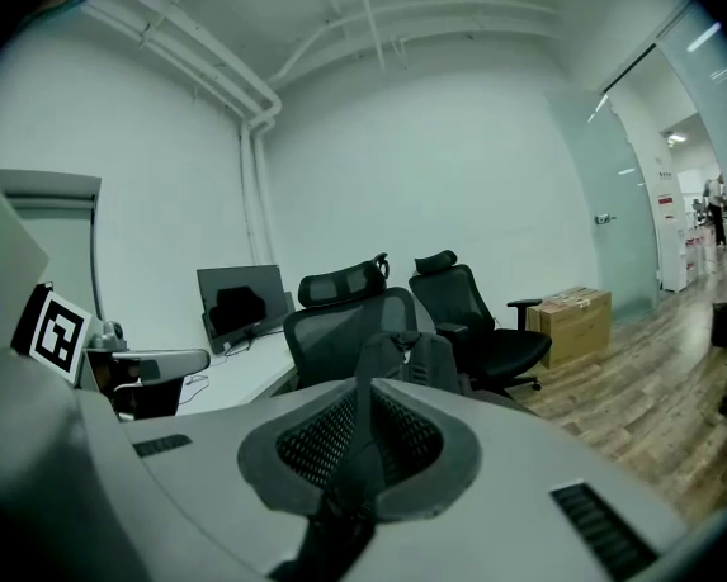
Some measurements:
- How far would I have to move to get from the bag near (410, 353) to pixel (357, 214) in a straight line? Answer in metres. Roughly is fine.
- Approx. 1.4 meters.
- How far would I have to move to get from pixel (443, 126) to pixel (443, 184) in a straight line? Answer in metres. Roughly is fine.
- Approx. 0.7 meters.
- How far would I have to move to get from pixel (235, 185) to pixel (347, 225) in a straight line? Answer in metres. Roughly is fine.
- Approx. 1.1 meters.
